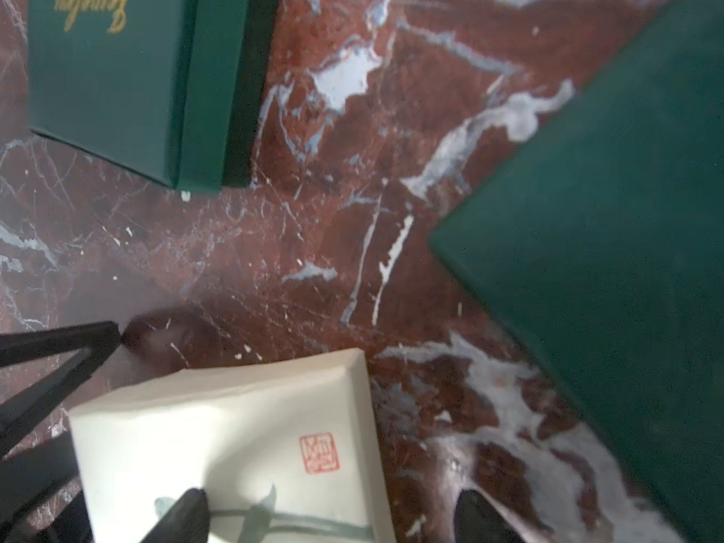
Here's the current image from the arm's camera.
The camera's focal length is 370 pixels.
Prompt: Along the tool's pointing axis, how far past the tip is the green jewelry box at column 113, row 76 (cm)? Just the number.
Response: 6.2

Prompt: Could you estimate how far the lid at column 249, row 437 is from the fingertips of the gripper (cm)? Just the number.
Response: 2.7

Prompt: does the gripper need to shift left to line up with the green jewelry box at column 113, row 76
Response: Yep.

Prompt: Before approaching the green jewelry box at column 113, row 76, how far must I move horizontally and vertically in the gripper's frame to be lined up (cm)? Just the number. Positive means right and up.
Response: (-6.5, 9.4)

